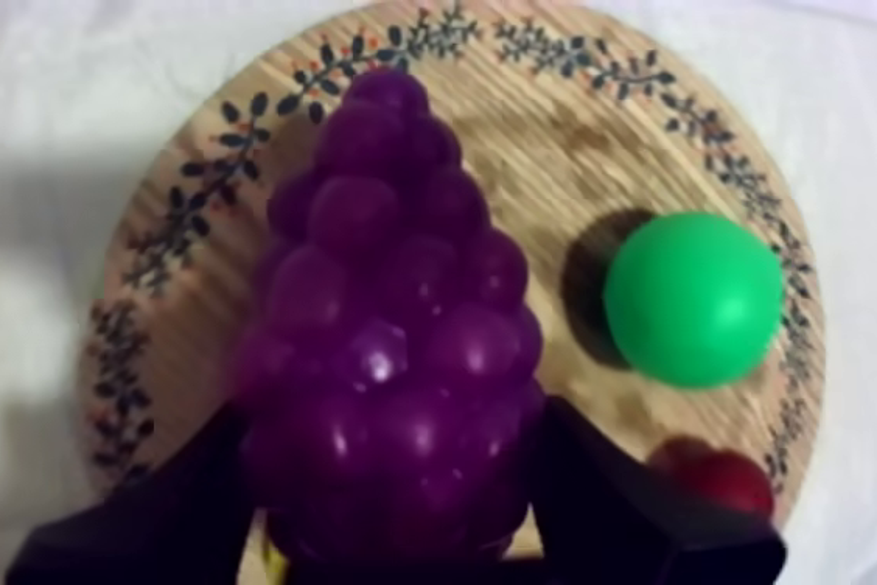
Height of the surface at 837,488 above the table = 0.0 cm
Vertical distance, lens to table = 21.6 cm
